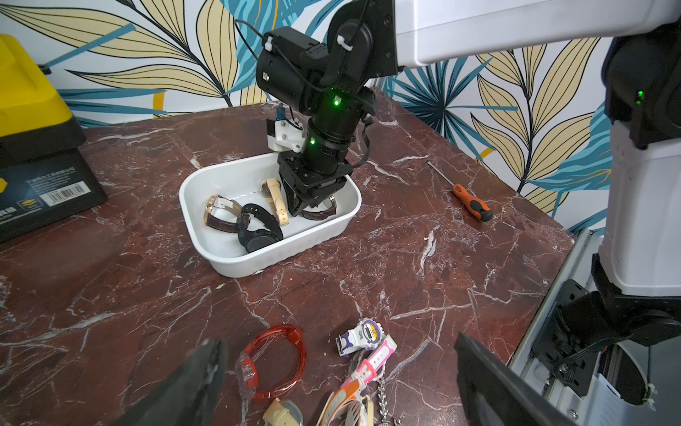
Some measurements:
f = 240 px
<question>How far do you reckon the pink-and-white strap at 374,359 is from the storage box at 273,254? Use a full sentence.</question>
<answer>The segment joining the pink-and-white strap at 374,359 and the storage box at 273,254 has a length of 0.170 metres.</answer>
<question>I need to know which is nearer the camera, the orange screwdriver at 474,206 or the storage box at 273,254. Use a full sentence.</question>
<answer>The nearer to the camera, of the orange screwdriver at 474,206 and the storage box at 273,254, is the storage box.</answer>
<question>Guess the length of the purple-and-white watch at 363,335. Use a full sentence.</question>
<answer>From one end to the other, the purple-and-white watch at 363,335 is roughly 0.060 metres.</answer>
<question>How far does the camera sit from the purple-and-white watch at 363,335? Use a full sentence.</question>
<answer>The camera depth at the purple-and-white watch at 363,335 is 0.281 metres.</answer>
